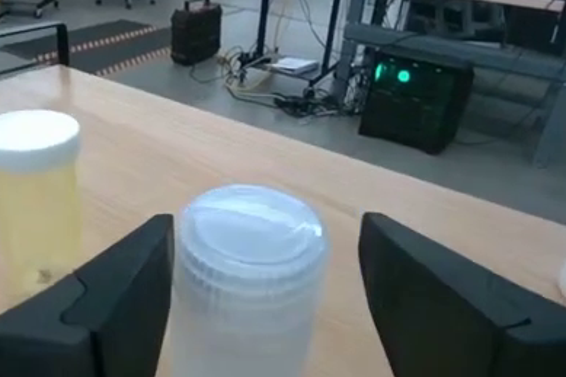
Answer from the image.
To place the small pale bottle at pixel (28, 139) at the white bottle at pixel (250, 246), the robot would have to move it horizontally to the right in the image.
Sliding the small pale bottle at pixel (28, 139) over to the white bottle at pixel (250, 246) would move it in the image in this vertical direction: down.
